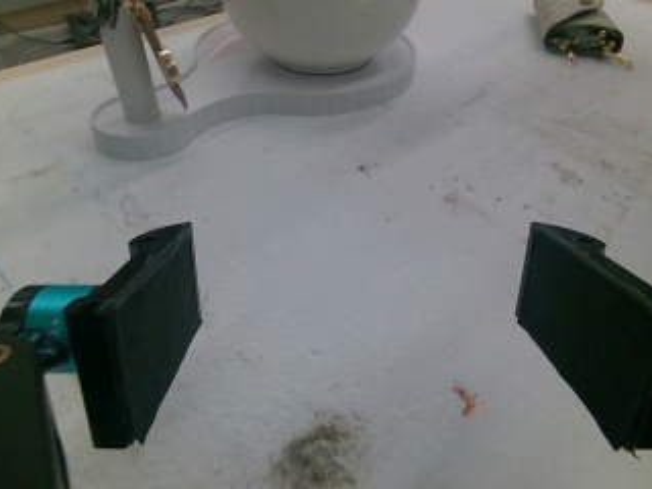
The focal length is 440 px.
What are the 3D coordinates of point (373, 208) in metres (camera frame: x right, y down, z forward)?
(0.024, -0.018, 0.227)

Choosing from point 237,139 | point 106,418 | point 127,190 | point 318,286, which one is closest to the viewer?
point 106,418

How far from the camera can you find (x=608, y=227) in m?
0.223

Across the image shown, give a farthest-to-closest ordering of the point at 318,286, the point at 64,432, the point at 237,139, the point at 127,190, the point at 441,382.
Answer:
1. the point at 237,139
2. the point at 127,190
3. the point at 318,286
4. the point at 441,382
5. the point at 64,432

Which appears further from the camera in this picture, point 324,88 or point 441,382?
point 324,88

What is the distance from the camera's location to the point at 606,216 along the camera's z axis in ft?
0.753

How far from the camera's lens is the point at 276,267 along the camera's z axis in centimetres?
19.5

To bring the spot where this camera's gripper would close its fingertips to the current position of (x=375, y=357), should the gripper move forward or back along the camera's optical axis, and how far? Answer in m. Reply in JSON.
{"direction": "forward", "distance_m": 0.051}

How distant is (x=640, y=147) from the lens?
0.928 ft

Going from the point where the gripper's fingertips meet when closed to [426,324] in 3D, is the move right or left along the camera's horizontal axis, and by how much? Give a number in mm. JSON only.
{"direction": "right", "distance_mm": 32}

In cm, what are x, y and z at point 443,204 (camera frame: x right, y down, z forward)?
(6.1, -2.1, 23.1)

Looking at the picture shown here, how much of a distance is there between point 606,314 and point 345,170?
0.605 ft

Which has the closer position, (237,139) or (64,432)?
(64,432)

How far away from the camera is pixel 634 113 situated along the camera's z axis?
31.9cm

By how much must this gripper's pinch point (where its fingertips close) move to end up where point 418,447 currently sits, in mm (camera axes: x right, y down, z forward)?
(21, 57, 27)

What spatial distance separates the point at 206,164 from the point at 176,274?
0.169m

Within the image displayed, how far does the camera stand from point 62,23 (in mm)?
2056

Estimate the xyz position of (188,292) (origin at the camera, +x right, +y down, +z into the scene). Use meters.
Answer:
(-0.031, 0.011, 0.100)

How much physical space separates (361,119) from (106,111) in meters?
0.158

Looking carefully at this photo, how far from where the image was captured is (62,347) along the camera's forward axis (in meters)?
0.075

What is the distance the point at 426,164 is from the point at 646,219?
4.57 inches

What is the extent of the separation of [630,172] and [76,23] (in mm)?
2427

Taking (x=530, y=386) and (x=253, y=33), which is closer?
(x=530, y=386)

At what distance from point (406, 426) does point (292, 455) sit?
38 millimetres

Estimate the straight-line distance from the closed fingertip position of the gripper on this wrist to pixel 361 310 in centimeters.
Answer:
6.9

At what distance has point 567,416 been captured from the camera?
15.0cm

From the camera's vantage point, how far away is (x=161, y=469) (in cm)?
13.2
